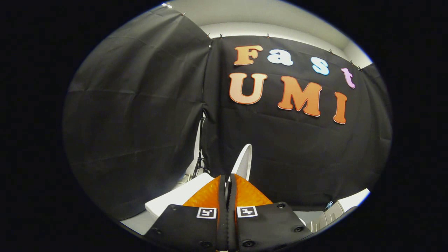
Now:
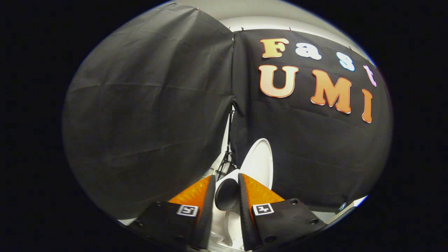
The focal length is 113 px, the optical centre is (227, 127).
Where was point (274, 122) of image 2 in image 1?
[242, 128]
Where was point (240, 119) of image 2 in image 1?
[211, 126]
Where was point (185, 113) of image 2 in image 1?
[156, 120]
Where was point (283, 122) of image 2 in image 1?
[251, 128]
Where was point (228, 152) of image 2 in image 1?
[200, 158]
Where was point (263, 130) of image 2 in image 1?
[233, 136]
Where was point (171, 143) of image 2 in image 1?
[143, 148]
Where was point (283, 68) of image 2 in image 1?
[252, 75]
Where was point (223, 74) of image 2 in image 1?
[195, 81]
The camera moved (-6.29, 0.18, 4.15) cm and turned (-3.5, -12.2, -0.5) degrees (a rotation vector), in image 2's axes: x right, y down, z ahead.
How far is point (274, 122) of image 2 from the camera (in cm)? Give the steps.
Match in image 1: (242, 128)
Lens distortion: small
With the camera's turn undone = (242, 128) rotated by (3.5, 12.2, 0.5) degrees = (268, 121)
Shift in x = 268 − 274 = -6 px, too small to triangulate
Depth by eye ≈ 98.4 cm
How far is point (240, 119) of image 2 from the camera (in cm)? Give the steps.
Match in image 1: (211, 126)
Lens distortion: small
With the camera's turn undone = (211, 126) rotated by (3.5, 12.2, 0.5) degrees = (235, 119)
Shift in x = 235 − 240 = -5 px, too small to triangulate
Depth by eye ≈ 136.8 cm
